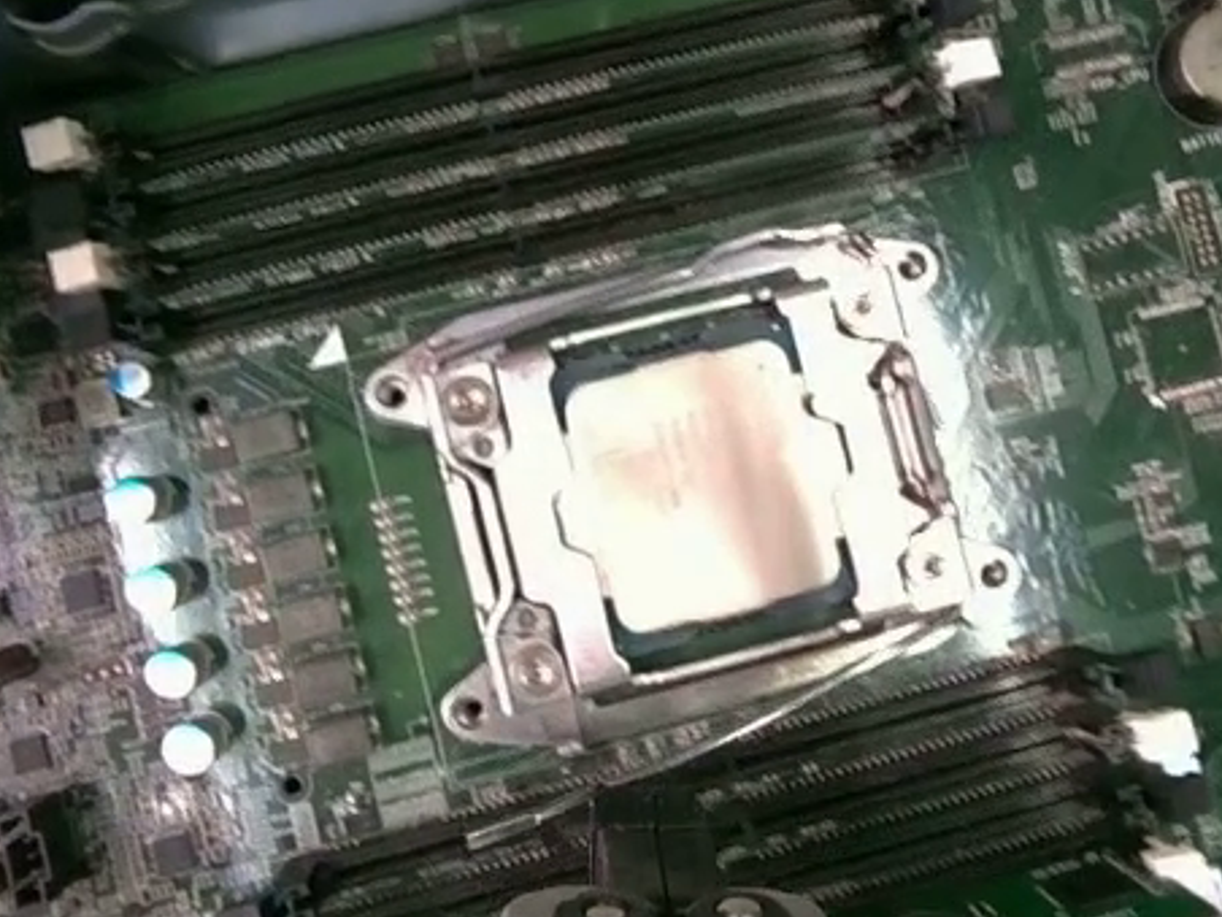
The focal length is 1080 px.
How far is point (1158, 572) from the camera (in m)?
0.19
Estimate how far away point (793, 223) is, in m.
0.19
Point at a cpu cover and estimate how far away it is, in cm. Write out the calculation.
Position in the image: (525, 569)
Endpoints: (460, 548), (939, 415)
Apparent size = √((939 − 460)² + (548 − 415)²) = 497 px
Real size ≈ 8.5 cm
Depth = focal length × real size / apparent size = 1080 × 8.5 / 497 = 18.5 cm
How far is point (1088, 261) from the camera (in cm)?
19.3
